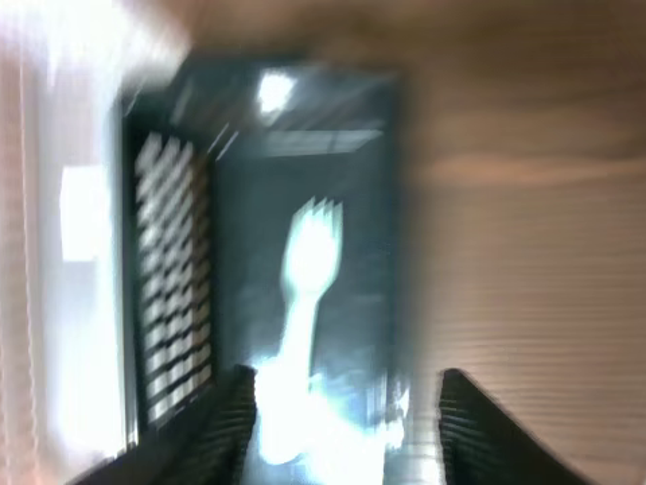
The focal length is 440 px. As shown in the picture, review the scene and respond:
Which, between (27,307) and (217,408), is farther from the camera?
(27,307)

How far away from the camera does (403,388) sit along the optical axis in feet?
0.860

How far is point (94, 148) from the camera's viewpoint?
0.930ft

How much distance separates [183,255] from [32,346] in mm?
156

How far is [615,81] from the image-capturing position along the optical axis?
230mm

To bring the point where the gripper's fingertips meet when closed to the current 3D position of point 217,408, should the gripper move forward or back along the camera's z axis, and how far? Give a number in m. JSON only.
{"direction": "back", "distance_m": 0.018}

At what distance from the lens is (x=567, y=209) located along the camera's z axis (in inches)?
9.43

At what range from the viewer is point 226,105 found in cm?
21.0

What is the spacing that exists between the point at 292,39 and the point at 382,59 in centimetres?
5.5

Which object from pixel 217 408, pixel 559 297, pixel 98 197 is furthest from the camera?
pixel 98 197

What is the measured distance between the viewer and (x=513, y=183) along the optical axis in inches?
9.58

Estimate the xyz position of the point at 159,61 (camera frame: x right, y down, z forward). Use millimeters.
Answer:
(-100, -111, 271)

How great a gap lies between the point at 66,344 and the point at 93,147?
0.430 feet

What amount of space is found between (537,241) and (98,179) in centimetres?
27.2

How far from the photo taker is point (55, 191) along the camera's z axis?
0.290 m

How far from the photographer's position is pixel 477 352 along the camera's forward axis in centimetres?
25.4

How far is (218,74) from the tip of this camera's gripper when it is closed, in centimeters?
14.1

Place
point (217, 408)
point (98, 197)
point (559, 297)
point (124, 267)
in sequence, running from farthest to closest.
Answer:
point (98, 197)
point (559, 297)
point (124, 267)
point (217, 408)

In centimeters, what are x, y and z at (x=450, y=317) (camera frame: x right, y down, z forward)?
(7.6, 4.4, 25.5)

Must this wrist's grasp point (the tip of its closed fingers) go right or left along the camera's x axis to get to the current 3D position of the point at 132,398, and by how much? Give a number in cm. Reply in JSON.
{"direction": "left", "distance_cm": 8.7}

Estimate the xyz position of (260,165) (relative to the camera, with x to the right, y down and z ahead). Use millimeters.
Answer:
(-37, -46, 262)

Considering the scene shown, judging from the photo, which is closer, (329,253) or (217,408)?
(217,408)

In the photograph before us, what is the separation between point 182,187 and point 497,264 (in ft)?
0.589

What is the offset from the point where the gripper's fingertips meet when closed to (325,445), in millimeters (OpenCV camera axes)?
(-3, 90, 174)

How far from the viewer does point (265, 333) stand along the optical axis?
0.269m

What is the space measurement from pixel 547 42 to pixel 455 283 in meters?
0.144

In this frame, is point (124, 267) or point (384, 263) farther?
point (384, 263)
